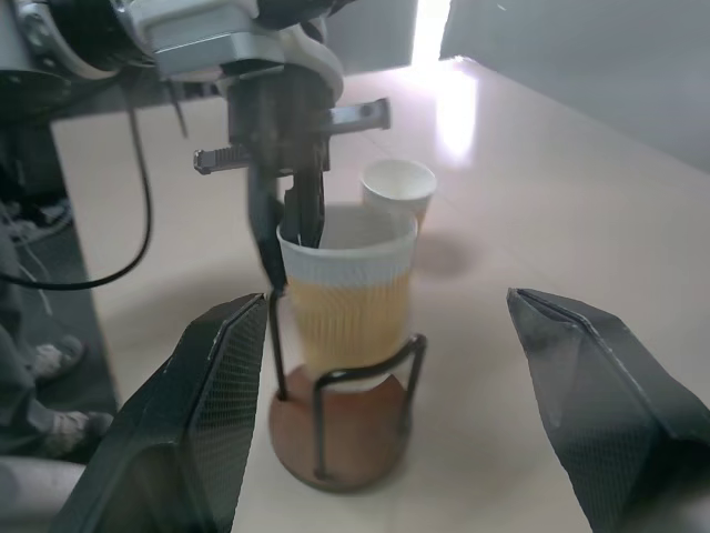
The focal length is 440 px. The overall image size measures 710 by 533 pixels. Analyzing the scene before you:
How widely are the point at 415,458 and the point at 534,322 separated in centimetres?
23.7

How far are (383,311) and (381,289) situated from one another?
14 millimetres

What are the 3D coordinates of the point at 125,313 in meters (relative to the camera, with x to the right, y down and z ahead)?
(-0.189, 0.040, 0.369)

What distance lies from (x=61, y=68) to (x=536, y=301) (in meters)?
0.283

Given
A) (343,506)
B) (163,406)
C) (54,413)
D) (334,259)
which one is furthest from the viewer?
(54,413)

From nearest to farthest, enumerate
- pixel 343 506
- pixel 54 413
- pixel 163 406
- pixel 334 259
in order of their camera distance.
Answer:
pixel 163 406 → pixel 334 259 → pixel 343 506 → pixel 54 413

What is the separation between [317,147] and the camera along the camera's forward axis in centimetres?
21.1

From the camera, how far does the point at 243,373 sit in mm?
84

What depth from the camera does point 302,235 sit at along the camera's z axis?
220mm

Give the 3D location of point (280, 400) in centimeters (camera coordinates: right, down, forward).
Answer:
(-4.8, 9.4, 30.8)

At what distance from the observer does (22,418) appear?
31.85 inches

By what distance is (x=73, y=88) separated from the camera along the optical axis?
26.4 centimetres

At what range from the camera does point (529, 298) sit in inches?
3.69

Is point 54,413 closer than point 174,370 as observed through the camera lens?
No

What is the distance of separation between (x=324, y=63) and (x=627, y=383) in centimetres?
18.3

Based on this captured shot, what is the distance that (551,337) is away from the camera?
84mm

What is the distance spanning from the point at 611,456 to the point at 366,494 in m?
0.248

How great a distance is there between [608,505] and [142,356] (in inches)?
13.48

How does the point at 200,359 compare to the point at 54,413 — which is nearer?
the point at 200,359

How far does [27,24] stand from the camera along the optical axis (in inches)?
9.17

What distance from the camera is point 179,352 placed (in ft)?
0.235

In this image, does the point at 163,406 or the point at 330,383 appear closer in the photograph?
the point at 163,406

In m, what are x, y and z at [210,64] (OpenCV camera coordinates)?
(-0.052, -0.076, 0.164)
